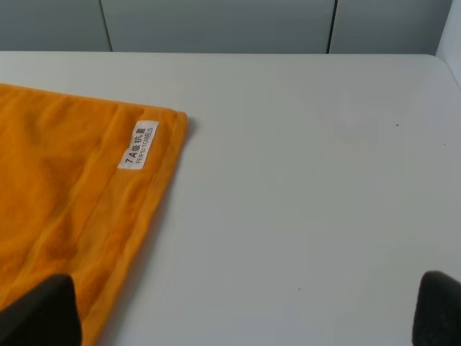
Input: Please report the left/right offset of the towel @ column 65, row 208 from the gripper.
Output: left 16.0 cm
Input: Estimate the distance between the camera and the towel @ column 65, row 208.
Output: 44.0 cm
